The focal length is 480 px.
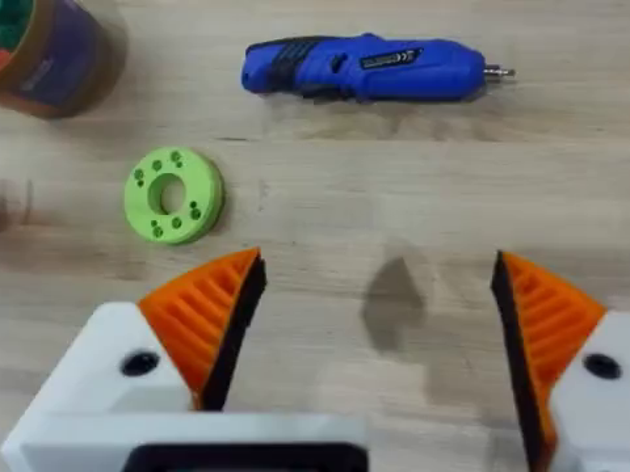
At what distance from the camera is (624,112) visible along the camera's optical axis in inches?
14.11

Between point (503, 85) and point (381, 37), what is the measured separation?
0.360ft

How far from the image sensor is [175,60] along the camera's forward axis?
18.96 inches

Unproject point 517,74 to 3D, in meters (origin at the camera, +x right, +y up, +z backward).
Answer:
(0.169, 0.136, -0.385)

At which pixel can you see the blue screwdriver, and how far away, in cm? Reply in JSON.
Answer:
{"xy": [362, 68], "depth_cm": 38.1}

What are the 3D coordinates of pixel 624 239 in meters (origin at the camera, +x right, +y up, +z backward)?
(0.238, -0.003, -0.349)

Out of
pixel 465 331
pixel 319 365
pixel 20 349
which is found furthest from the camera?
pixel 20 349

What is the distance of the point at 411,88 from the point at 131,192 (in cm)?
26.5

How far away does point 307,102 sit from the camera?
0.44 meters

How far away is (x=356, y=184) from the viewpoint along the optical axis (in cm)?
41.4

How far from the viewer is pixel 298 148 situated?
0.43 meters

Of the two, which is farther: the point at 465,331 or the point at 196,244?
the point at 196,244

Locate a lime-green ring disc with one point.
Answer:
(172, 197)

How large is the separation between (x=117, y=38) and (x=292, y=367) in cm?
37.1

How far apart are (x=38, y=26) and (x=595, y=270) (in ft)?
1.59

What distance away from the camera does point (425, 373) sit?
38.1cm

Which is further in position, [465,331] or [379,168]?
[379,168]

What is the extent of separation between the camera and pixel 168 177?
0.45 metres

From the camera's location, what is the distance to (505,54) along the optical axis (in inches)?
15.36
